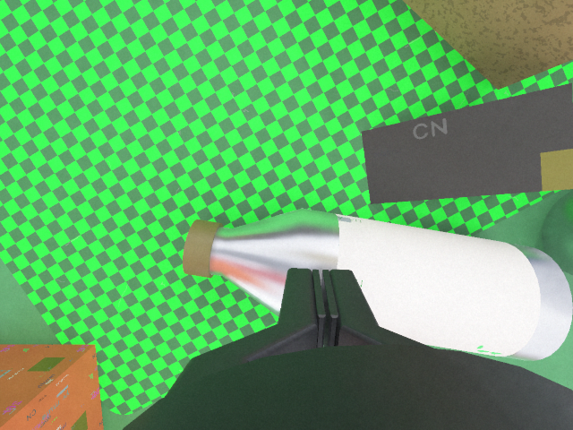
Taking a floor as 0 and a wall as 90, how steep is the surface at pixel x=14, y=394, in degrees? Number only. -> 90
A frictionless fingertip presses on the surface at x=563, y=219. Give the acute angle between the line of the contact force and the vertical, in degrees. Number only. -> 83
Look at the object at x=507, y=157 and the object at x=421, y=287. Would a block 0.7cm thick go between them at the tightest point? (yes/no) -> Yes.
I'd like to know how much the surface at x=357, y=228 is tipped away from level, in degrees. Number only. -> 62
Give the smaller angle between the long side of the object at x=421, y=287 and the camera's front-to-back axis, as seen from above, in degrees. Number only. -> 84
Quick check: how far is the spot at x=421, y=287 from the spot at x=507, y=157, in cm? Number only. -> 7.7
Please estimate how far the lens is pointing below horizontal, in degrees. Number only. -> 82
